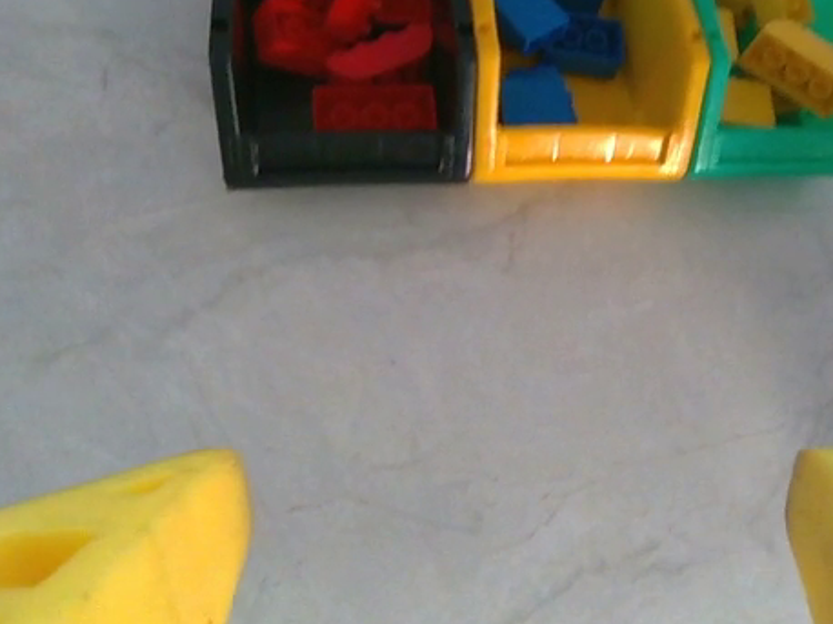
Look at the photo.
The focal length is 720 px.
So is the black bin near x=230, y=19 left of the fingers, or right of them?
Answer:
left
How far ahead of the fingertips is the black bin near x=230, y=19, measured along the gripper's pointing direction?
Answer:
26.0 cm
